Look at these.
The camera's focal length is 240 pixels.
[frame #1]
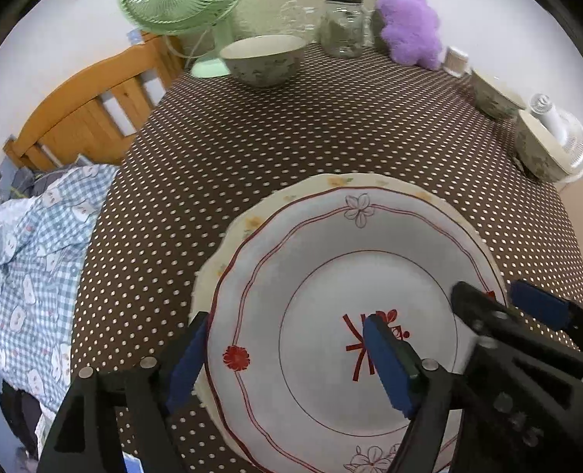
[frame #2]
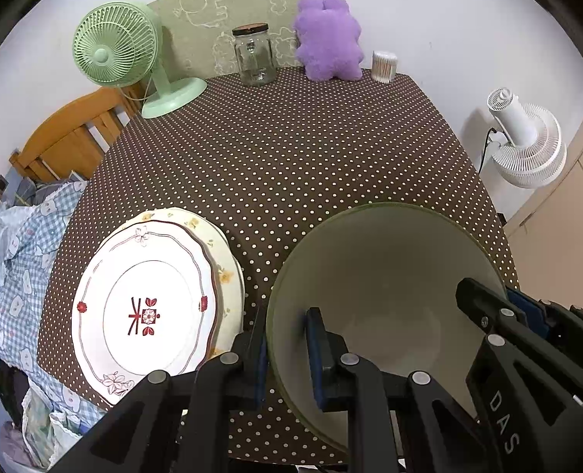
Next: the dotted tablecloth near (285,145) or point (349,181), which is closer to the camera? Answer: point (349,181)
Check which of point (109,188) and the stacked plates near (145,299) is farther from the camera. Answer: point (109,188)
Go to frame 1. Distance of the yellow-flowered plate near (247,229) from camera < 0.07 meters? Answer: nope
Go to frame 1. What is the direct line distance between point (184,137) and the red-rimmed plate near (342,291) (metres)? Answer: 0.262
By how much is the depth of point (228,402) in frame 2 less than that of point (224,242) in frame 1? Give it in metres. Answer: 0.085
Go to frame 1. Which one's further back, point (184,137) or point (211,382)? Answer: point (184,137)
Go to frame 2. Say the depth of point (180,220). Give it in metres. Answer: 0.209
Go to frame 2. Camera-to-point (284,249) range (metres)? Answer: 0.234
